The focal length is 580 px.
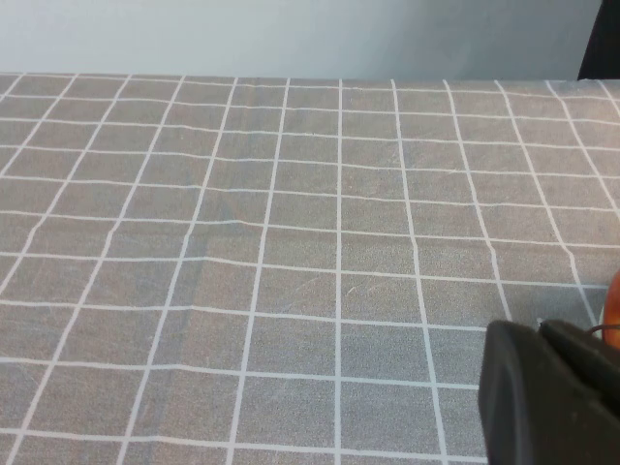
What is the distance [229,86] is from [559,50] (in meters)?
0.37

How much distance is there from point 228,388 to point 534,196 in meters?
0.26

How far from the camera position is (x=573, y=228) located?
15.80 inches

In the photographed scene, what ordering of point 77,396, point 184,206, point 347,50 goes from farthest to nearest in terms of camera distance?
point 347,50, point 184,206, point 77,396

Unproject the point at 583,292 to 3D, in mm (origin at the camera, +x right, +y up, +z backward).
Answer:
(168, -31, -358)

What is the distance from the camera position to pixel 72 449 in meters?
0.28

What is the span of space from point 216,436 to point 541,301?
204 mm

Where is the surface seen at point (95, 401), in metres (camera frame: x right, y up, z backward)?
(-0.109, -0.083, -0.304)

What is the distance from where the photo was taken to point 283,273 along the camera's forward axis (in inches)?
14.60

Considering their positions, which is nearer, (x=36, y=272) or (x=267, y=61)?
(x=36, y=272)

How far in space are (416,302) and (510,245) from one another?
8.6 cm

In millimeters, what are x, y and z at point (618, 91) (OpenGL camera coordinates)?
(285, 136, -539)

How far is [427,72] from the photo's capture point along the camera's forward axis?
0.67 metres

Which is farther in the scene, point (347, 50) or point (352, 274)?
point (347, 50)

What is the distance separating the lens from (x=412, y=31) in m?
0.64

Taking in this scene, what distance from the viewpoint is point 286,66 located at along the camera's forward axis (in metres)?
0.66

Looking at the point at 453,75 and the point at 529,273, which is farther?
the point at 453,75

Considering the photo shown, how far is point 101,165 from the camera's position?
0.46 meters

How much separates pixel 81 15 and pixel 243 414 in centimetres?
51.0

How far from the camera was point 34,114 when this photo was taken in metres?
0.52

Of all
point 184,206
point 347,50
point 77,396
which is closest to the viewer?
point 77,396

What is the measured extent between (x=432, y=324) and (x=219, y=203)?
177 millimetres

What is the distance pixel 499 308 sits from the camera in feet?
1.14
